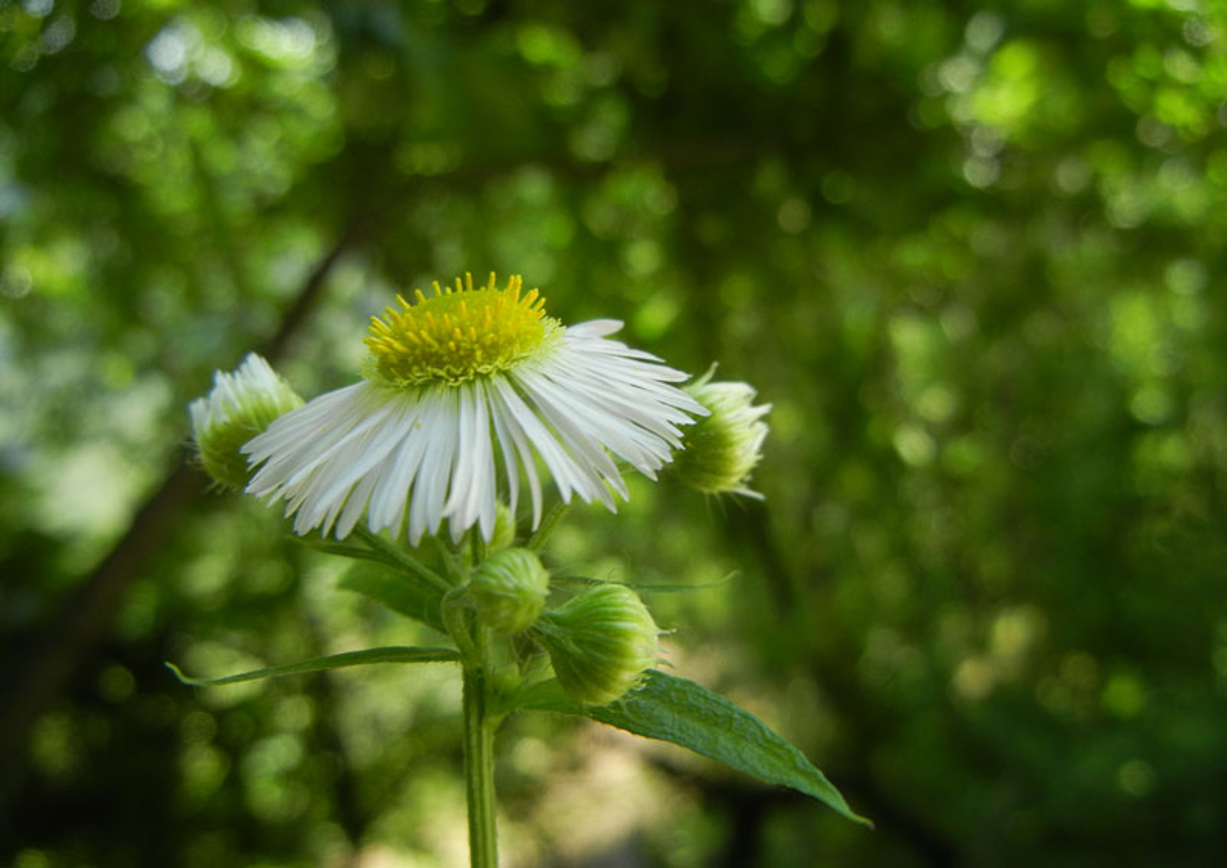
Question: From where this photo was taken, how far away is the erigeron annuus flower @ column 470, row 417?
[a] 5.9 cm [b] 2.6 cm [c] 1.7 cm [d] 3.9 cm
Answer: [a]

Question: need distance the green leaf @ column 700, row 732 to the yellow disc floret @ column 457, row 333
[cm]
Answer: 1.9 cm

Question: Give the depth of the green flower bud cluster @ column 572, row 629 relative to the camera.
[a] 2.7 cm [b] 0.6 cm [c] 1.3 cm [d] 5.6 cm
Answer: [d]

